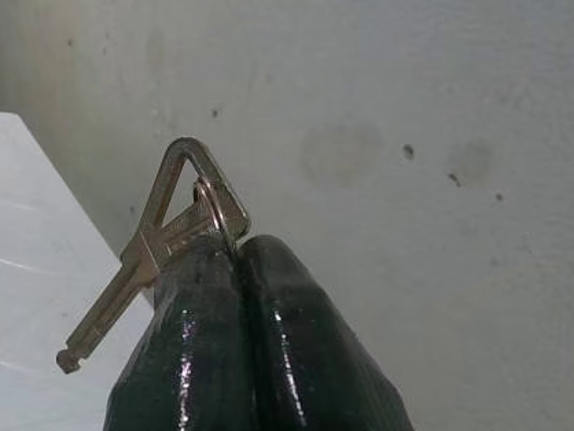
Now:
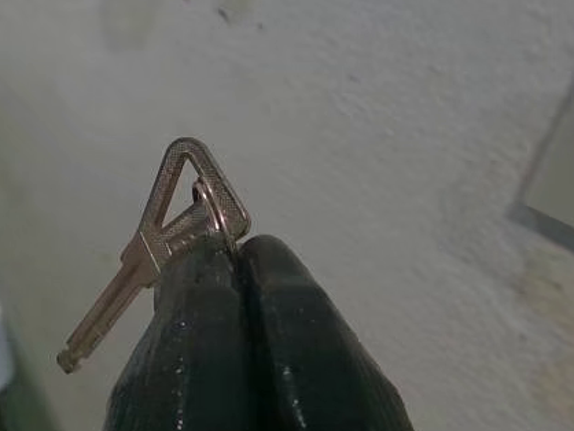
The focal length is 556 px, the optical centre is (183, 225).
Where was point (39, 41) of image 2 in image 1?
[216, 155]
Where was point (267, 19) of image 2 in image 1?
[505, 192]
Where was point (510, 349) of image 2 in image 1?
out of view
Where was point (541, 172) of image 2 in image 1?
out of view
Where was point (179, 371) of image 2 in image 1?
on the gripper
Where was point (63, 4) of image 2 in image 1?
[254, 131]
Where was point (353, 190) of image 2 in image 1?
out of view
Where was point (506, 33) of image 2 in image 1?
out of view
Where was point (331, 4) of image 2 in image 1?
out of view
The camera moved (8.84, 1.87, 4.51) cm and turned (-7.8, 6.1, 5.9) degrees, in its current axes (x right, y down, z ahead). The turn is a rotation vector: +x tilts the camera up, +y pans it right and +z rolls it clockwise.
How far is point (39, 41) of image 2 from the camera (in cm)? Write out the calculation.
In image 1: (216, 155)
Lens distortion: small
Without the rotation = (216, 155) rotated by (7.8, -6.1, -5.9) degrees = (145, 76)
Shift in x = 145 - 39 = 106 px
Pixels from centre = 145 - 183 = -38 px
Depth = (focal length * move right - pixels from centre * move ahead) / shift = (556 * 8.84 - (-38) * 4.51) / 106 = (4915.04 - (-171.38)) / 106 = 5086.42 / 106 = 48.0 cm
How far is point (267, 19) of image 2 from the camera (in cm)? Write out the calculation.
In image 1: (505, 192)
Lens distortion: small
Without the rotation = (505, 192) rotated by (7.8, -6.1, -5.9) degrees = (427, 90)
Shift in x = 427 - 267 = 160 px
Pixels from centre = 427 - 183 = 244 px
Depth = (focal length * move right - pixels from centre * move ahead) / shift = (556 * 8.84 - 244 * 4.51) / 160 = (4915.04 - 1100.44) / 160 = 3814.6 / 160 = 23.8 cm
